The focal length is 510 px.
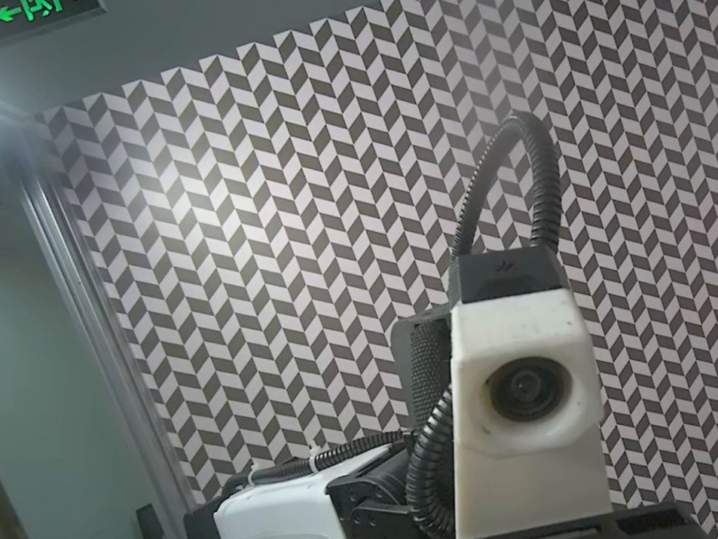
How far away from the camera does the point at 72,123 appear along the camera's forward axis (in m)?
0.775

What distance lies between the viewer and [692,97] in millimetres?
654

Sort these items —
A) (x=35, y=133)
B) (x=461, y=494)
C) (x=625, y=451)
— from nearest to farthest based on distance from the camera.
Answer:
(x=461, y=494) → (x=625, y=451) → (x=35, y=133)

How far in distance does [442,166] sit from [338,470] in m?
0.476

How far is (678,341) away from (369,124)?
52.7cm

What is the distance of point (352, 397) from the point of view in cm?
70.4

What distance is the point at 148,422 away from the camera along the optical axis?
2.418ft

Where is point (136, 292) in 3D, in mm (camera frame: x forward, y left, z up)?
(756, 270, -33)

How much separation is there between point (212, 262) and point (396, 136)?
0.287 meters

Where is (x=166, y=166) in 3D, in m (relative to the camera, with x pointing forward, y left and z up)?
(0.755, 0.229, 0.117)

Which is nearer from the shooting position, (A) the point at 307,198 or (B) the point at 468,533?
(B) the point at 468,533

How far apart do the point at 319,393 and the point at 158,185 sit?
1.055 feet

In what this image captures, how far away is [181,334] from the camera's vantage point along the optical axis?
2.444 feet

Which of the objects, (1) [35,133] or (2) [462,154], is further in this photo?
(1) [35,133]

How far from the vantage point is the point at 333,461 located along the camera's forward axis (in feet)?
1.100

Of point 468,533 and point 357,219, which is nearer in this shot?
point 468,533

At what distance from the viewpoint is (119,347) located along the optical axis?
748mm

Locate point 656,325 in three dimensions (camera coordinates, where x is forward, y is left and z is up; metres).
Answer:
(0.659, -0.435, -0.074)

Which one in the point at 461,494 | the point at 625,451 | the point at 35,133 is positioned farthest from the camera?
the point at 35,133

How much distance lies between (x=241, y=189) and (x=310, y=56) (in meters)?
0.187

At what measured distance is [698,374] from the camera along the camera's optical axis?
0.645 metres

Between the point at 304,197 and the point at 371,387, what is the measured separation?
25.3 centimetres

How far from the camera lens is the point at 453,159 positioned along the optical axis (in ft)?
2.284
